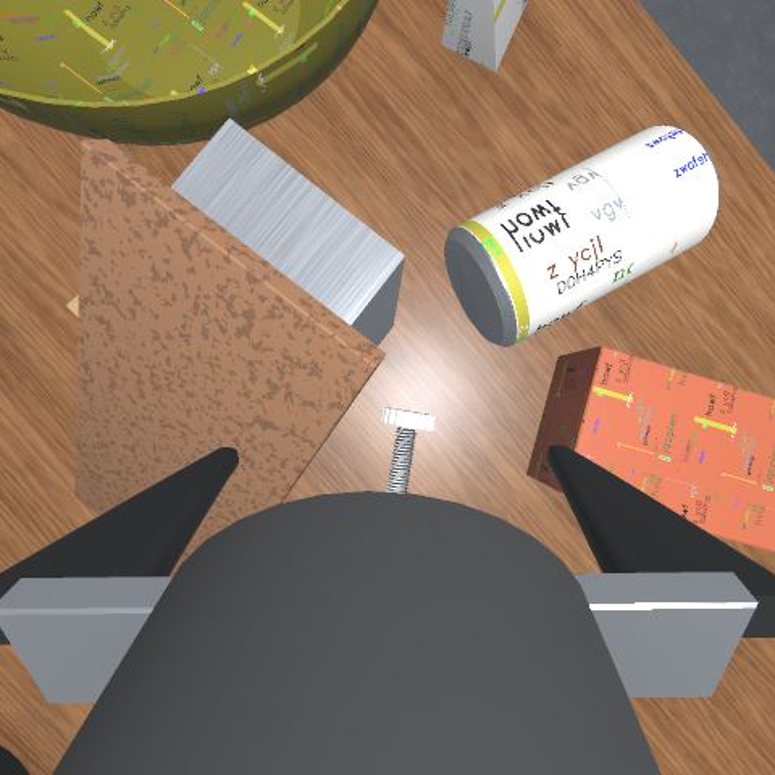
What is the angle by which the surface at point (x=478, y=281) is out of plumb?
about 1 degree
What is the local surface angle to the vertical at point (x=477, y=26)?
about 0 degrees
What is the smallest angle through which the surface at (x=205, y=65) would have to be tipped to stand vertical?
about 90 degrees
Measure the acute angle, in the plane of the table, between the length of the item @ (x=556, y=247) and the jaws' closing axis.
about 28 degrees
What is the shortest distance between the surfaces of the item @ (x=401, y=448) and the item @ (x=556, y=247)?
about 4.9 cm
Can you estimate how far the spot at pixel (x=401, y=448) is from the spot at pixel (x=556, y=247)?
about 12.3 cm
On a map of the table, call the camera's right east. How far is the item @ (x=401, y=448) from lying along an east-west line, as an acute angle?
about 81 degrees
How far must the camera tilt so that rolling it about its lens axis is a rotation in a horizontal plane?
about 2 degrees
